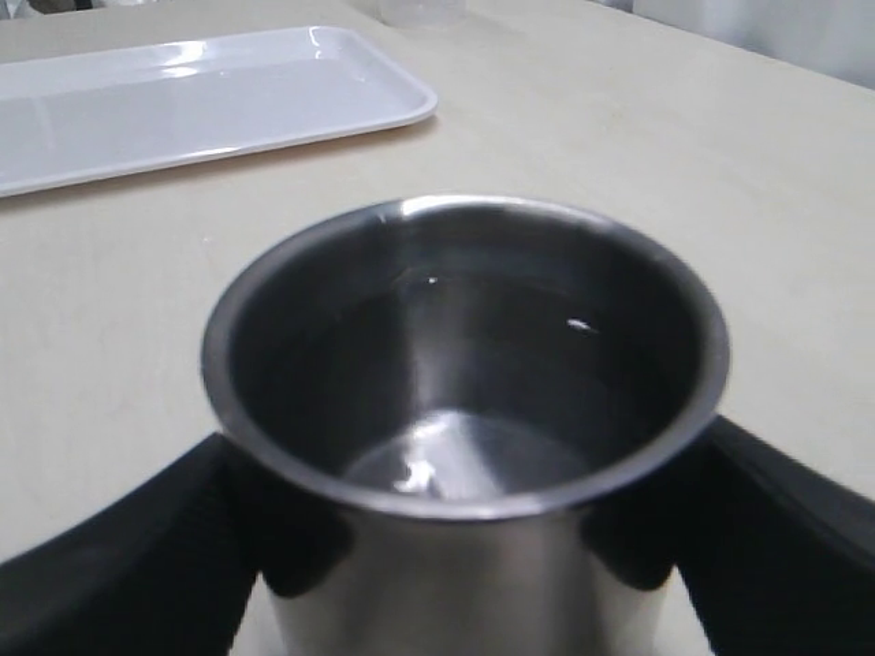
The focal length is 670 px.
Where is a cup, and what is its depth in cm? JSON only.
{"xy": [462, 388], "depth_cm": 14.9}
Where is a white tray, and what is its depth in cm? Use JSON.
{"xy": [114, 112], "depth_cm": 39.8}
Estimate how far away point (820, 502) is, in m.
0.082
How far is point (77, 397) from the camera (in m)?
0.205
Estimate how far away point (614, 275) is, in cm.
12.4
